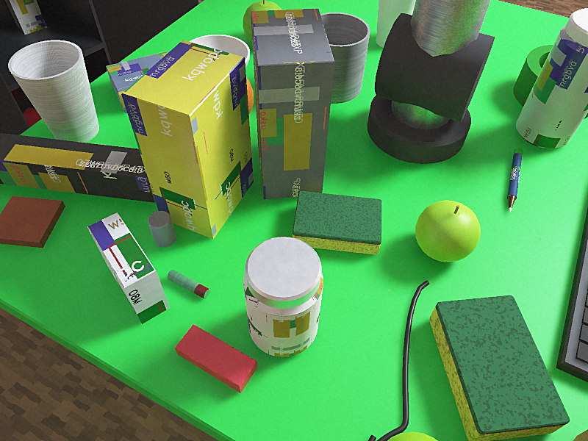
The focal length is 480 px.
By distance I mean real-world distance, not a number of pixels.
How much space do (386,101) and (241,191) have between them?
21.9 cm

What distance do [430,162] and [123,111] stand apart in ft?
1.31

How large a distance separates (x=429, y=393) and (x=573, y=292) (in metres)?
0.18

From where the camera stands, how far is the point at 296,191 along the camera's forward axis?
0.53 metres

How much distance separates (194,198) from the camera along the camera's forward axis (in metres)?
0.46

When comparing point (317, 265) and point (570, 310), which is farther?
point (570, 310)

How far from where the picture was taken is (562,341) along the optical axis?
427 mm

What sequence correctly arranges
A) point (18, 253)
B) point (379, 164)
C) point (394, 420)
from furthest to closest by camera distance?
1. point (379, 164)
2. point (18, 253)
3. point (394, 420)

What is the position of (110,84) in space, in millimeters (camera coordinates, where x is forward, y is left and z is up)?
(663, 256, 189)

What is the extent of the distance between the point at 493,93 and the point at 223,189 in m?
0.42

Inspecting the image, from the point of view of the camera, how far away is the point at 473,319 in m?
0.41

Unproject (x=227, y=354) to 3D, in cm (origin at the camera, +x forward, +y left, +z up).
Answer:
(40.4, 5.6, -11.4)

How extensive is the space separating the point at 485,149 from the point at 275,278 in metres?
0.37

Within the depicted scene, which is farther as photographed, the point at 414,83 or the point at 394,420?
the point at 414,83

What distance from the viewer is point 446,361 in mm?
408

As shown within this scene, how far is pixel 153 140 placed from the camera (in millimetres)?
416

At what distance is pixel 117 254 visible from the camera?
0.41 meters

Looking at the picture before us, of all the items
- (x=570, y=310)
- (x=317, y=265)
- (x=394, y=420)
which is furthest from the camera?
(x=570, y=310)

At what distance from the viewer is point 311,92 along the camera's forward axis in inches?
16.85

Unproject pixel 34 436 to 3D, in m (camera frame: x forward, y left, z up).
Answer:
(0.972, 0.529, -0.442)

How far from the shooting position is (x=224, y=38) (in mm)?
686

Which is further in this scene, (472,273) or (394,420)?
(472,273)

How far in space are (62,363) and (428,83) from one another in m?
0.99
